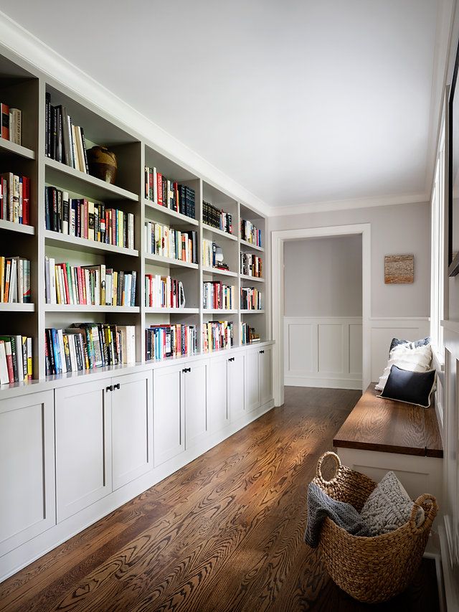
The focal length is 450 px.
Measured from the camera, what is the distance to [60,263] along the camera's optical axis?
2623 millimetres

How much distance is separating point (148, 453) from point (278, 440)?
150cm

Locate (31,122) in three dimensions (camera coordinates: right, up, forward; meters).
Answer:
(-1.00, 0.93, 2.26)

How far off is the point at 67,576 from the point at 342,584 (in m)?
1.20

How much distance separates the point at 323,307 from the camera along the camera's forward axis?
7.05 metres

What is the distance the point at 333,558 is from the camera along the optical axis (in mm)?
1784

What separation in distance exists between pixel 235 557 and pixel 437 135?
3.13m

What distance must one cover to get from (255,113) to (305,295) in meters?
4.42

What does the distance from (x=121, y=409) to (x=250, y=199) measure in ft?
10.3

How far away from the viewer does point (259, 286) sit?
560 cm

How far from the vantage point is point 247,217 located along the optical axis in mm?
5449

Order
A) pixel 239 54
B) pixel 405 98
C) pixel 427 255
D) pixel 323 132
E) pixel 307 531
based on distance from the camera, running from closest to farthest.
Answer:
1. pixel 307 531
2. pixel 239 54
3. pixel 405 98
4. pixel 323 132
5. pixel 427 255

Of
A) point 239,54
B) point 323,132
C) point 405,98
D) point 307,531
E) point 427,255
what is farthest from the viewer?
point 427,255

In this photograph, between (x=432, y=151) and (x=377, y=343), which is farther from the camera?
(x=377, y=343)

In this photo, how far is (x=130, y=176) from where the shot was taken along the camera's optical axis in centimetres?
311

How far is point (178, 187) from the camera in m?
3.69

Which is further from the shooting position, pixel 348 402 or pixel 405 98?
pixel 348 402

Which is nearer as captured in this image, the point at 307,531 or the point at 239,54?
the point at 307,531

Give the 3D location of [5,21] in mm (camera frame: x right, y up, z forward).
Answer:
(-1026, 1300, 2047)

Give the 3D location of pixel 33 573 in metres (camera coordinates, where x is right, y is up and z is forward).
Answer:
(-0.88, -1.20, 2.01)

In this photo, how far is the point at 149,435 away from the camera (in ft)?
9.85

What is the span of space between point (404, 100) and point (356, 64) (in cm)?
59

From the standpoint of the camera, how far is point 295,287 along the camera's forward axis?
23.8ft
